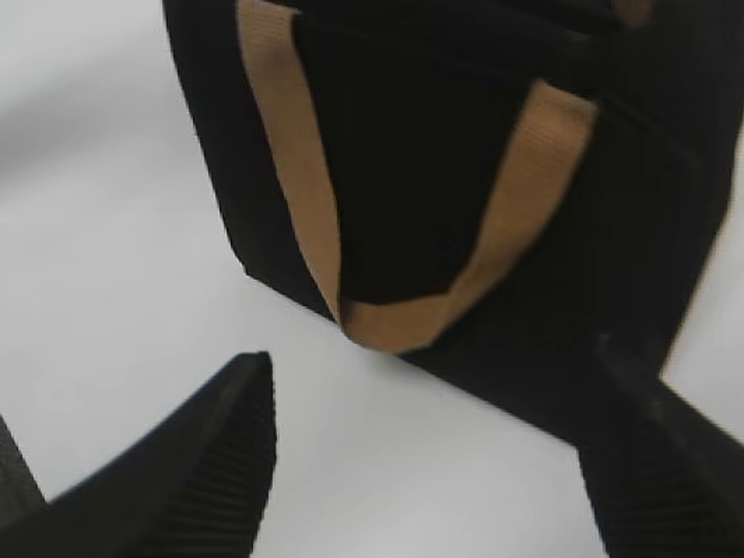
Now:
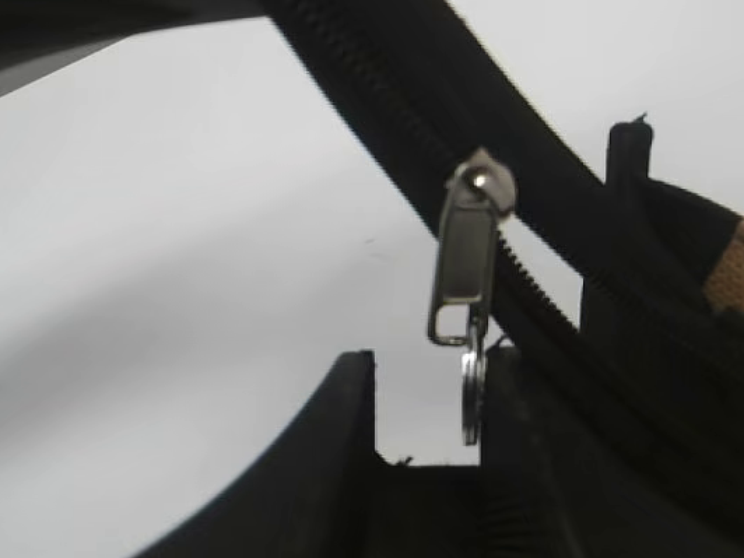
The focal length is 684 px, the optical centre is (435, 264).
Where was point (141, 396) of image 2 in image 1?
[49, 177]
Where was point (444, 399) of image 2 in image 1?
hidden
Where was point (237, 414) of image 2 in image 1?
[120, 175]
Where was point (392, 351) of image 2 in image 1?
hidden
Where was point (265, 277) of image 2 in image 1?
[131, 98]
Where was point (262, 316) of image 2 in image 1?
[131, 120]
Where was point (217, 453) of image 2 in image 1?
[109, 197]
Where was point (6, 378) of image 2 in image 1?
out of view
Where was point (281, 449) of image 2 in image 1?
on the gripper
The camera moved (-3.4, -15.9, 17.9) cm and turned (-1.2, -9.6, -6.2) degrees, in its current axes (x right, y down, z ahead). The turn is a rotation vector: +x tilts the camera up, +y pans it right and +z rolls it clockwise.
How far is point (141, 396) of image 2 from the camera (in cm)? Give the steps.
Match in image 1: (49, 177)
Lens distortion: small
Without the rotation = (49, 177) rotated by (1.2, 9.6, 6.2) degrees = (198, 137)
Shift in y = 137 - 396 = -259 px
Pixels from centre = 137 - 264 = -127 px
Depth = (focal length · move down - pixels from centre · move ahead) / shift = (684 · (-15.9) - (-127) · 17.9) / (-259) = (-10875.6 - (-2273.3)) / (-259) = -8602.3 / (-259) = 33.2 cm
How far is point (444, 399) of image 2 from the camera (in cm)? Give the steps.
Match in image 1: hidden, so can't triangulate
Depth by eye ≈ 30.2 cm
